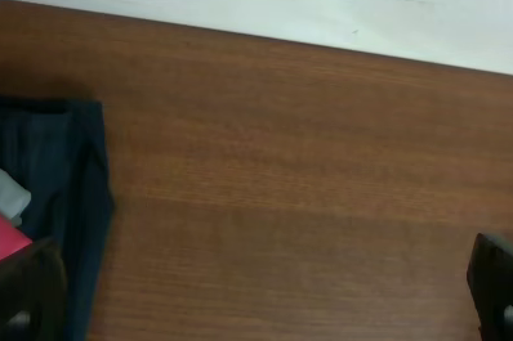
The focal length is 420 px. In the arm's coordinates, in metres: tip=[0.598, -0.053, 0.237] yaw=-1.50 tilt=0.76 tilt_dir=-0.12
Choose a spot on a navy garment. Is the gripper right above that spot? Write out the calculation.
Navy garment: at (39, 137)
Going straight down, the gripper lands at: (212, 241)
Error right in the image ≈ -0.122 m
Error up in the image ≈ 0.066 m
Image right, in the arm's axes = (cos(yaw), sin(yaw)) = (cos(-1.50), sin(-1.50)) = (0.071, -0.997)
Image up, in the arm's axes = (-sin(yaw), cos(yaw)) = (0.997, 0.071)
Move = error right × image right + error up × image up = -0.122 × (0.071, -0.997) + 0.066 × (0.997, 0.071) = (0.057, 0.126) m
New position = tip + move = (0.598, -0.053) + (0.057, 0.126) = (0.655, 0.073) m
Distance to move = √(0.057² + 0.126²) = 0.138 m
Lined up (within 0.02 m)? 0.138 ≥ 0.02, so no
